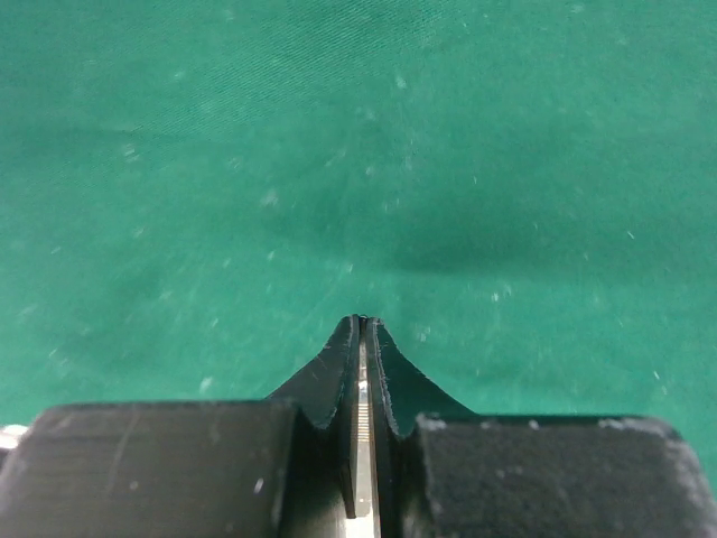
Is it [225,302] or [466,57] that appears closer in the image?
[466,57]

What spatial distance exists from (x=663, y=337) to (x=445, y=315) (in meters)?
0.080

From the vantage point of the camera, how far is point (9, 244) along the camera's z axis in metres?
0.200

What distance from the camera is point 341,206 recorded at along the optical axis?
0.153m

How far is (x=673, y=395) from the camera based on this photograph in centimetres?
17.4

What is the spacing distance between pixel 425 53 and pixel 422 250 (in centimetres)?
6.5

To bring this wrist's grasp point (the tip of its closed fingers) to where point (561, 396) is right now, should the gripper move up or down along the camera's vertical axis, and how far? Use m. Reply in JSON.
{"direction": "down", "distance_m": 0.034}

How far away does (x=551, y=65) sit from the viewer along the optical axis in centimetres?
11.5

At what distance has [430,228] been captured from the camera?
0.496ft

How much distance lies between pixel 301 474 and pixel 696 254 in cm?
14.8

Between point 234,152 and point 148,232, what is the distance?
0.058 m

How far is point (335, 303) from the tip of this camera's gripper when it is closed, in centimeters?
3.7

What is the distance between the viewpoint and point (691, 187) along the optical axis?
0.126m

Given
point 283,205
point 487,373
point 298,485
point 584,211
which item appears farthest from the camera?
point 487,373

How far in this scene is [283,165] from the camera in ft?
0.482

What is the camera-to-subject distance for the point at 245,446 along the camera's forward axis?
0.032 m

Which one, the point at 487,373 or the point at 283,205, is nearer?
the point at 283,205

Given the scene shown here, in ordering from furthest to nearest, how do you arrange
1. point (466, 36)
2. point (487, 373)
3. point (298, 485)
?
point (487, 373) → point (466, 36) → point (298, 485)

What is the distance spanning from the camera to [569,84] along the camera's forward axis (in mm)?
117

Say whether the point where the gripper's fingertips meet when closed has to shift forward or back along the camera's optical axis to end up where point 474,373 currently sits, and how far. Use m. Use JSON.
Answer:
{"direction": "forward", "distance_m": 0.042}

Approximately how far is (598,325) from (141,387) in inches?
9.25

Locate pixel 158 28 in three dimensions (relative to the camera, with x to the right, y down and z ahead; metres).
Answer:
(-0.062, -0.073, 0.129)

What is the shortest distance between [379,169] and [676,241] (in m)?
0.096

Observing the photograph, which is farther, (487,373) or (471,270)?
(487,373)

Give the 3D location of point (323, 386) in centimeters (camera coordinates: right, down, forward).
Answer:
(-0.9, 2.2, 8.8)

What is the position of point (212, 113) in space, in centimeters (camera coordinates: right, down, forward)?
(-5.0, -5.2, 14.1)

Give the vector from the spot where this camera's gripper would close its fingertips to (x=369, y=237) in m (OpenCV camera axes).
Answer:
(0.002, -0.032, 0.009)
